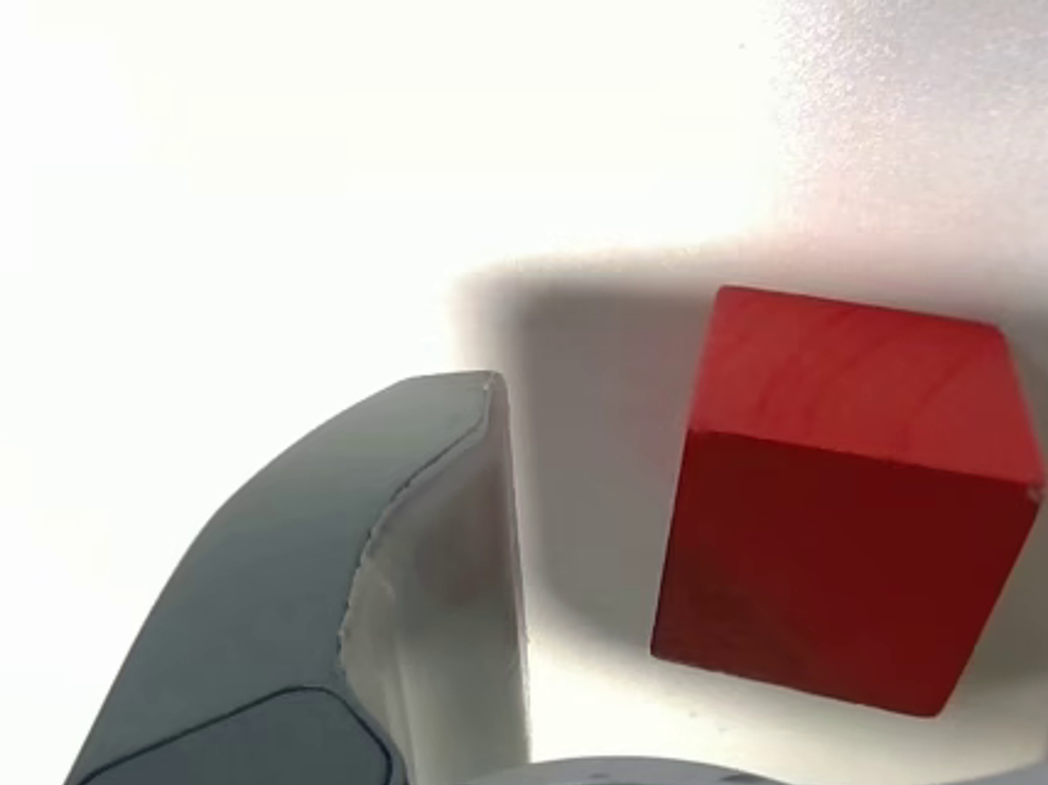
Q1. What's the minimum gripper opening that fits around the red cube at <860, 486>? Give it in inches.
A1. about 1.5in

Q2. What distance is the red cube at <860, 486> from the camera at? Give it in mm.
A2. about 107mm

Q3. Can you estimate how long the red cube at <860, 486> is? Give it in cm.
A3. about 5.3cm

